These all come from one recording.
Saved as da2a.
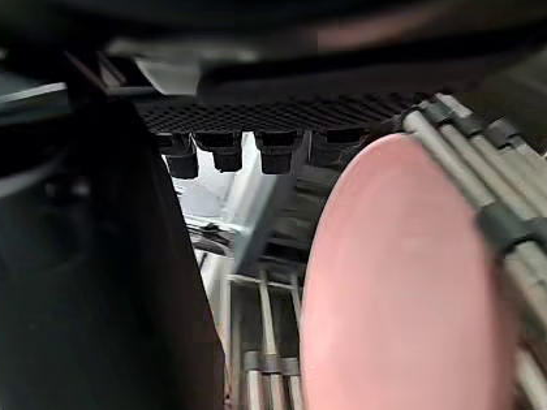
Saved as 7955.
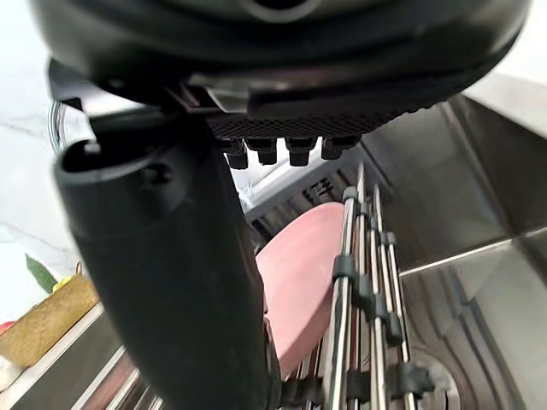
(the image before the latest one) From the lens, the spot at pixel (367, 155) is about 25 cm away.
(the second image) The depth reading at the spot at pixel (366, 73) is 5 cm.
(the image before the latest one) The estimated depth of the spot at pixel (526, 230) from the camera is 13 cm.
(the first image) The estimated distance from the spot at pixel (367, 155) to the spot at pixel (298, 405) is 19 cm.
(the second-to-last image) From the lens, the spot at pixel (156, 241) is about 5 cm away.
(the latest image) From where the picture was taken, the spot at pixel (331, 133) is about 8 cm away.
